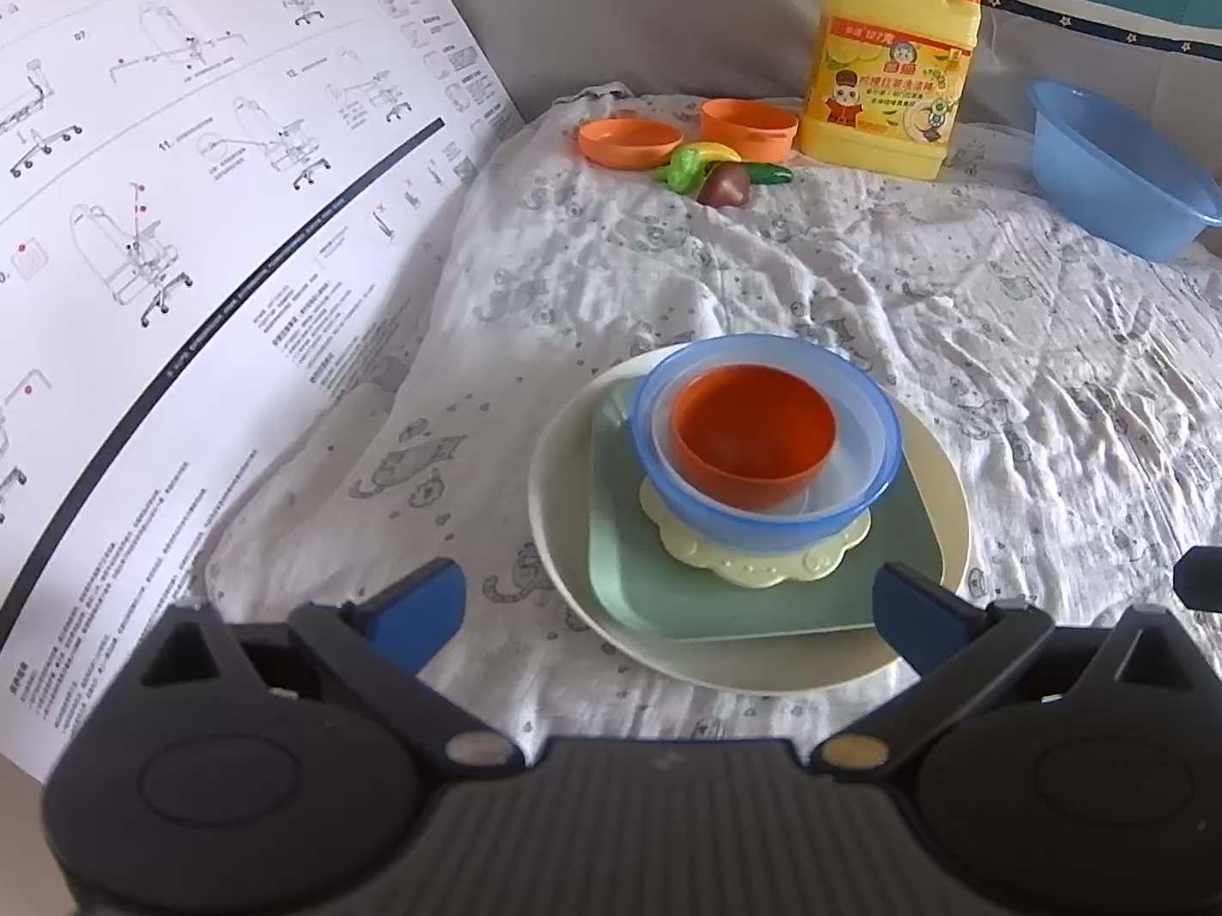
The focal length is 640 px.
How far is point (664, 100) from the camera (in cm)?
64.1
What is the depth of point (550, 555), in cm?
23.2
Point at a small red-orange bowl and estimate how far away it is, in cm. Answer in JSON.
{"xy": [752, 434], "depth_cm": 26.3}
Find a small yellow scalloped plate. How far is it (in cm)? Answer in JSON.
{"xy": [747, 570], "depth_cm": 23.7}
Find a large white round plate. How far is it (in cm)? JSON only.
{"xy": [799, 663], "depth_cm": 21.4}
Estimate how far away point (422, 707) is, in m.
0.067
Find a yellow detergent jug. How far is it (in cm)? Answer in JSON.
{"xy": [896, 43], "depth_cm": 48.2}
